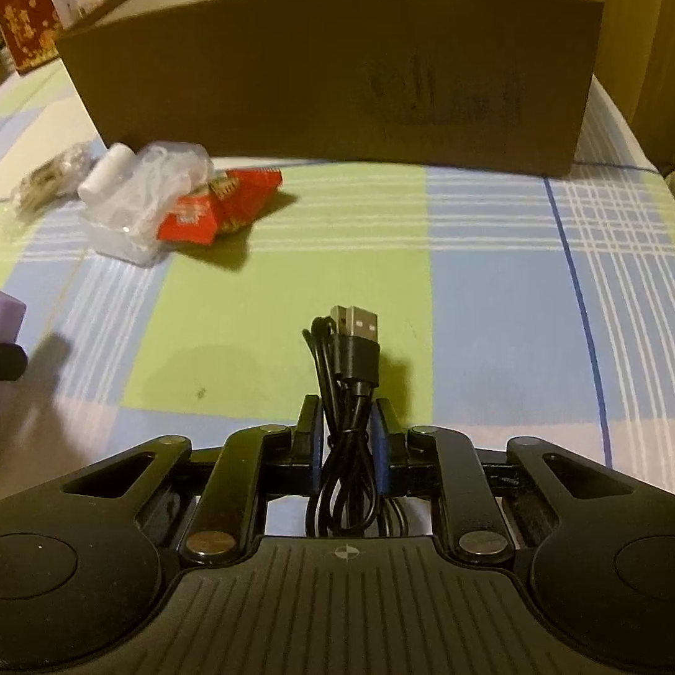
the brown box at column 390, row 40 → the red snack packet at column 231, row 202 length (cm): 12.6
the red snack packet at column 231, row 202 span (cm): 8.0
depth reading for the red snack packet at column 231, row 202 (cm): 25.6
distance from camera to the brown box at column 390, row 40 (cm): 21.3
